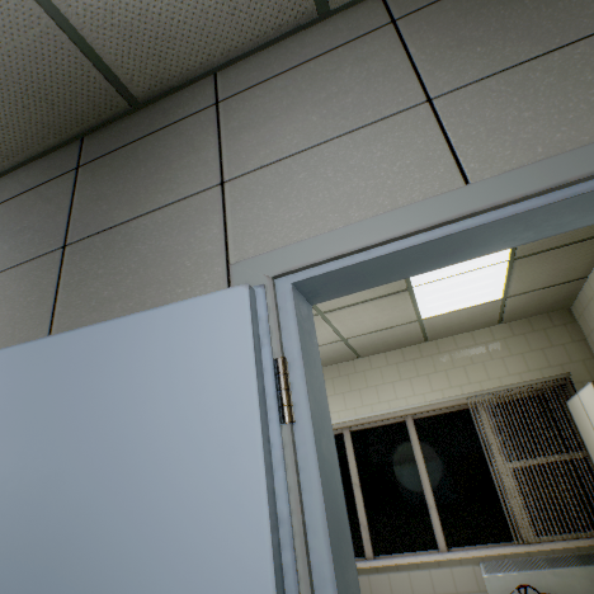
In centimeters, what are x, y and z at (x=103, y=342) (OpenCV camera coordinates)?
(-62, 14, 130)

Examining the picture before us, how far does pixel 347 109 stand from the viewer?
1503mm

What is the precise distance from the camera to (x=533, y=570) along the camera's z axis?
460cm

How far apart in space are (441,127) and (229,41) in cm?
107

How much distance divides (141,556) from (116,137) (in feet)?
6.01

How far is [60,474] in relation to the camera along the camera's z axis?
1149 millimetres

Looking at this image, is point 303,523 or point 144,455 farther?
point 144,455

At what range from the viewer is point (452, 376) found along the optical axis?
18.8ft

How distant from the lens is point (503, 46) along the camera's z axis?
4.45 ft

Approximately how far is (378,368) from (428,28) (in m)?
5.12

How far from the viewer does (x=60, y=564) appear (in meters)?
1.05

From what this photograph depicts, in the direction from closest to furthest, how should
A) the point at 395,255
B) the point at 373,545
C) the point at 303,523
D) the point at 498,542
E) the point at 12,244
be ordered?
the point at 303,523 → the point at 395,255 → the point at 12,244 → the point at 498,542 → the point at 373,545

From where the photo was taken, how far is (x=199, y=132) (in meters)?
1.77

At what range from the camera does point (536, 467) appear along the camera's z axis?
491 cm

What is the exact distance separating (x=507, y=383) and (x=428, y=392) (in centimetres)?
100

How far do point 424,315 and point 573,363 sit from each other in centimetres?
205

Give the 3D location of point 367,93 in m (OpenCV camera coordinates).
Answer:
(0.26, -0.77, 1.50)

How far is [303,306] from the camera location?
4.48 feet

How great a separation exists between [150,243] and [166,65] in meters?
0.88

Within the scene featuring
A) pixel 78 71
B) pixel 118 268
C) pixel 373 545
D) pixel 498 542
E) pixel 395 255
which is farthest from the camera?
pixel 373 545

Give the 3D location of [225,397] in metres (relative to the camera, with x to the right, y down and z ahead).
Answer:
(-0.20, 0.27, 1.11)

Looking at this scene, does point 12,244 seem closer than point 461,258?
No

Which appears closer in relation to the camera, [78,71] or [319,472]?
[319,472]
